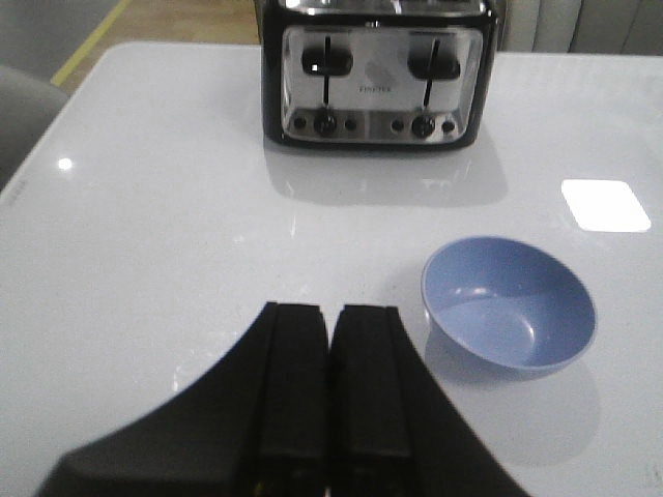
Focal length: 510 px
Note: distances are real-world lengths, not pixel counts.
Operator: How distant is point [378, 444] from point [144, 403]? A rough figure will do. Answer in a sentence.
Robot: Between point [144, 403] and point [378, 444], the distance is 36 centimeters.
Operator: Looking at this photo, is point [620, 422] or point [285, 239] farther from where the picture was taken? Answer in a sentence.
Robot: In terms of distance to the camera, between point [620, 422] and point [285, 239] the larger belongs to point [285, 239].
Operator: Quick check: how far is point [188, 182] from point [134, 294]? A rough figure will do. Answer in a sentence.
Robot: Going straight from point [188, 182] to point [134, 294] covers 16 centimeters.
